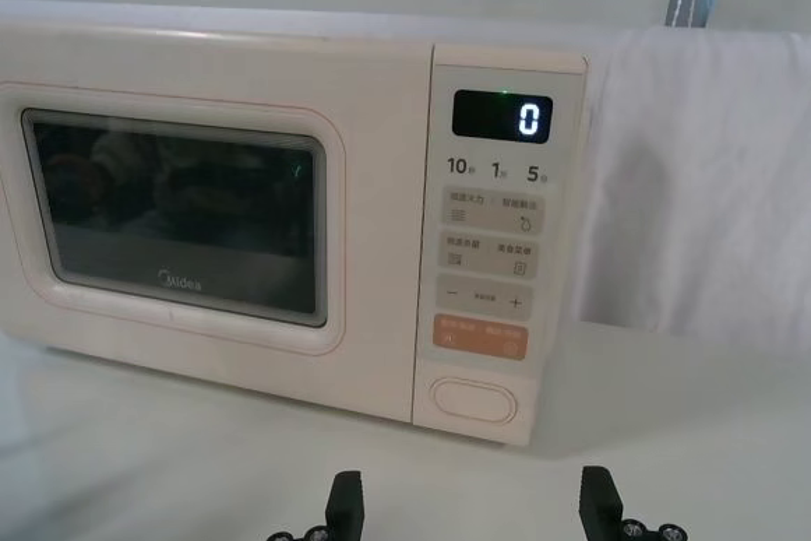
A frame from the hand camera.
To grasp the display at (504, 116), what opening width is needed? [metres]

0.024 metres

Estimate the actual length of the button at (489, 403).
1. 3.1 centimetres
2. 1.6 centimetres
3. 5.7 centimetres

3

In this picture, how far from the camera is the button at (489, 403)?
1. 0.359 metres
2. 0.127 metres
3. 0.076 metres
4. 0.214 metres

1

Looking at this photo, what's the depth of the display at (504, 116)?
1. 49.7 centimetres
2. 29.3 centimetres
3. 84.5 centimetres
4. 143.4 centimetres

2

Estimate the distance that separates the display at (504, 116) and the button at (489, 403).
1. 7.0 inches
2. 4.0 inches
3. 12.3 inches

1

